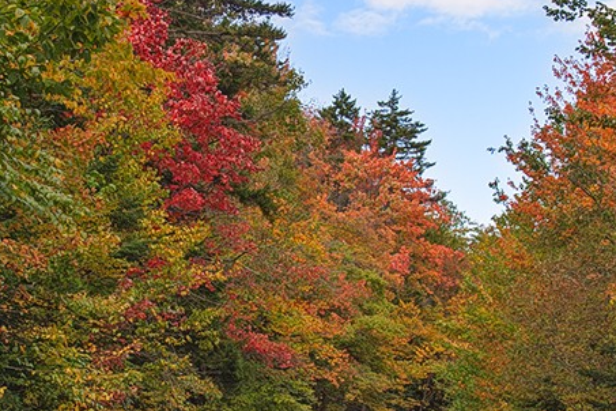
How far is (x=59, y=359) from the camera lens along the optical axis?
35.9 ft

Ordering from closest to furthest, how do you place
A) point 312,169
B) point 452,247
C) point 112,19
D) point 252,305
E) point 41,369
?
point 112,19, point 41,369, point 252,305, point 312,169, point 452,247

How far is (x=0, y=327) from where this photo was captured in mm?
10901

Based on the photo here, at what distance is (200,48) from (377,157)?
31242 mm

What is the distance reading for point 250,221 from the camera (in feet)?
81.2

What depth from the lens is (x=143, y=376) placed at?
15168mm

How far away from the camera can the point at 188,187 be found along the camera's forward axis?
2012 cm

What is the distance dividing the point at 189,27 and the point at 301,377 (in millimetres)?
13335

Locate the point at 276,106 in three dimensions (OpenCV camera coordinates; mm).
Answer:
(-1033, -3202, 25893)

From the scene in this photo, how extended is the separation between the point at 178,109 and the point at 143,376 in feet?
19.9

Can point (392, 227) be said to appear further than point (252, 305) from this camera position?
Yes

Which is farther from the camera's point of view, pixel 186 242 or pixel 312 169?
pixel 312 169

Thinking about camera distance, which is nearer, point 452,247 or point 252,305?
point 252,305

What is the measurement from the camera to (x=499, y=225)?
28222 mm

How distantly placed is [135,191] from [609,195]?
8499 millimetres

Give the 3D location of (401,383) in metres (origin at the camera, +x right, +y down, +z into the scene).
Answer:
(4.95, 9.46, 43.04)

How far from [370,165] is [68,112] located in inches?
1321

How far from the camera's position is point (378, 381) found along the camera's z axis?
120ft

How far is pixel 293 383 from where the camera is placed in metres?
26.6

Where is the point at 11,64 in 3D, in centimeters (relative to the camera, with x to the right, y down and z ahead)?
(-246, -117, 644)

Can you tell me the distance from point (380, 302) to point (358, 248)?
3.43 m

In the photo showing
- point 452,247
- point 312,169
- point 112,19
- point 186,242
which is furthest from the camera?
point 452,247

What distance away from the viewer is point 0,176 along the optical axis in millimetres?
6229
